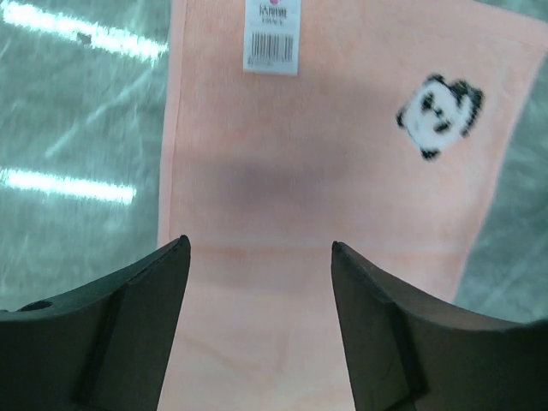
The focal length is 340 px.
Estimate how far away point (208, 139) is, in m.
0.20
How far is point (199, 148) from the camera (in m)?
0.20
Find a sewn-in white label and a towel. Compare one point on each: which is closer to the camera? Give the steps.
Sewn-in white label: at (272, 20), depth ≈ 18.5 cm
Towel: at (372, 150), depth ≈ 22.8 cm
Compare the depths: 18.5 < 22.8
Closer to the camera: sewn-in white label
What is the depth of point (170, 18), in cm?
17.3
